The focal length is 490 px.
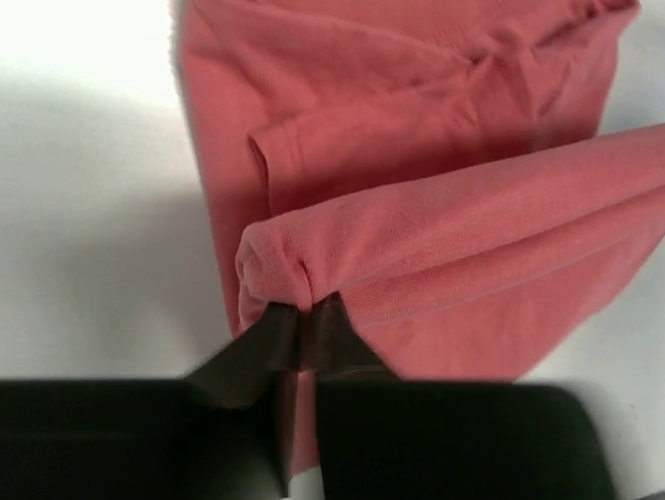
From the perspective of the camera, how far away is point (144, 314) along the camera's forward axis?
0.225m

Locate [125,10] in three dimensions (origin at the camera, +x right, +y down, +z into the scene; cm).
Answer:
(-7.9, -9.1, 18.2)

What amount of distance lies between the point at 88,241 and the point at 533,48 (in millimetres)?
247

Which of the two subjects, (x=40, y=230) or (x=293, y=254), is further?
(x=40, y=230)

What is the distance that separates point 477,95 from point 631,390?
374 millimetres

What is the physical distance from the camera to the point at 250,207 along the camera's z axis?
22.2 cm

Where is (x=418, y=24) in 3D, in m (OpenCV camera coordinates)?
(0.042, -0.110, 0.235)

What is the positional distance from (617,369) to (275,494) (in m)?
0.472

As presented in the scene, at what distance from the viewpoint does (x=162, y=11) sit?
0.188 m

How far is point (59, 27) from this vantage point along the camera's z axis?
0.572 feet

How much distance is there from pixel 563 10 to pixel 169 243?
9.83 inches

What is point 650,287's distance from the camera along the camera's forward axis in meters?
0.429

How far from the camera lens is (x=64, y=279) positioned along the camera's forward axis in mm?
204

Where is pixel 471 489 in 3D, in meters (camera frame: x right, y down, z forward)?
(0.009, 0.015, 0.031)

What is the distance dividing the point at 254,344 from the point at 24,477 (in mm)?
66

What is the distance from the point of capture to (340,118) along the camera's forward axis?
0.230 m

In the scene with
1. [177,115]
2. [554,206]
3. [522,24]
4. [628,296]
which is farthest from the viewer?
[628,296]

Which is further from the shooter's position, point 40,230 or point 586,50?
point 586,50

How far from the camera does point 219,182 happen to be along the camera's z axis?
0.215m

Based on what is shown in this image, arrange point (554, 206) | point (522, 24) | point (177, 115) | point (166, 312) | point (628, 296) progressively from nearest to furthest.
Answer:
point (554, 206), point (177, 115), point (166, 312), point (522, 24), point (628, 296)

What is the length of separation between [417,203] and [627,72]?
0.263 meters

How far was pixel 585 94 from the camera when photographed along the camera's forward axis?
0.294 metres

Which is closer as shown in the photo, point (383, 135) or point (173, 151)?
point (173, 151)
